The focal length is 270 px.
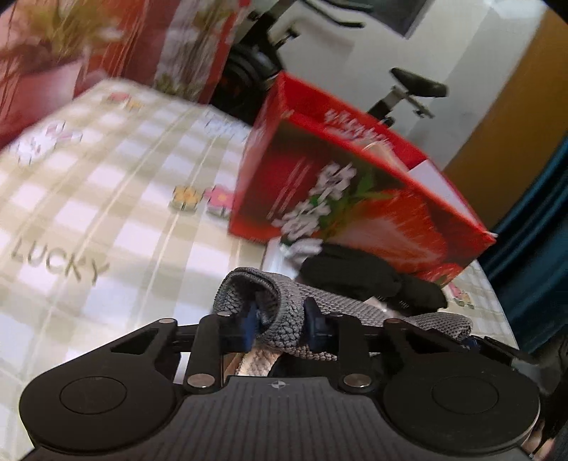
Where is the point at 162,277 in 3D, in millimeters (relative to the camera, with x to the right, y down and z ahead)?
(-92, 29, 192)

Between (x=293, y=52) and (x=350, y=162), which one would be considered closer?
(x=350, y=162)

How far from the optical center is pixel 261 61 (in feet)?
2.888

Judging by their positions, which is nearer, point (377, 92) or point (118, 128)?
point (118, 128)

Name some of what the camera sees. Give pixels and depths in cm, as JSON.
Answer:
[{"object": "box", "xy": [355, 184], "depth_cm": 21.2}, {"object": "table", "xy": [89, 213], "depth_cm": 19.3}, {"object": "grey sock", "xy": [270, 305], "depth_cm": 14.1}]

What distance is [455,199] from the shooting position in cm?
33.9

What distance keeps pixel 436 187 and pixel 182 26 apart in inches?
27.33

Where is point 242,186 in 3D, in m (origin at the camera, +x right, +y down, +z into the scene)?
(-0.034, -0.049, 0.240)

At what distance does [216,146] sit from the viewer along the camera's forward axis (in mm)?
359

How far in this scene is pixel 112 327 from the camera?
0.483 feet

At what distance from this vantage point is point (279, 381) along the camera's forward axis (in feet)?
0.197

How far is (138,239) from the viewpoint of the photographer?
203 millimetres

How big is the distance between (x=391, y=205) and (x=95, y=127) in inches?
14.60

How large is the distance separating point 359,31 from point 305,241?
4.154ft

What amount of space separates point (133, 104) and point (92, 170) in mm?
198

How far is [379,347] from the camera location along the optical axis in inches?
3.38

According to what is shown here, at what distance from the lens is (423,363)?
0.202 feet

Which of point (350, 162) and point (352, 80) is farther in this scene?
point (352, 80)
